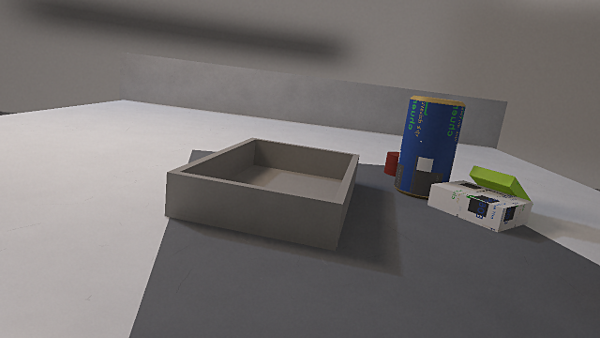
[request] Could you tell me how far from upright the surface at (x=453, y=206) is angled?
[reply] 0 deg.
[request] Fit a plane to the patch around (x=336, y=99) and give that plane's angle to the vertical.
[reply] 0 deg.
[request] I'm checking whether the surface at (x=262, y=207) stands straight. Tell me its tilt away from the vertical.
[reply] 0 deg.
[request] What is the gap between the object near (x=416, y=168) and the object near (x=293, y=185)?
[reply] 0.051 meters.
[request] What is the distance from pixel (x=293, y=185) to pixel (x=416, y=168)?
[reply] 0.151 meters.
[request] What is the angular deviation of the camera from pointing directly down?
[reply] 77 deg.
